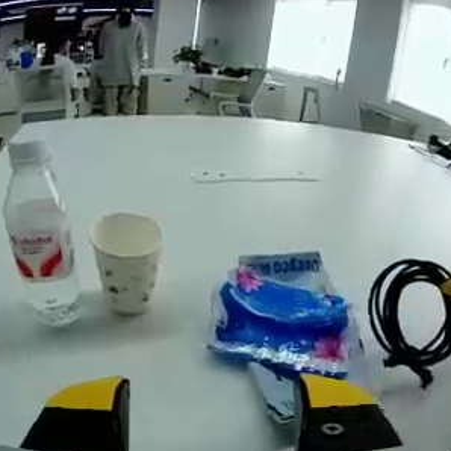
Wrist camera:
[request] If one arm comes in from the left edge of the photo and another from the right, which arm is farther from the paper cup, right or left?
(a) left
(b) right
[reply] (b)
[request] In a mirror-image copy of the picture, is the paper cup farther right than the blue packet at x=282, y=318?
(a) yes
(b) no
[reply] (a)
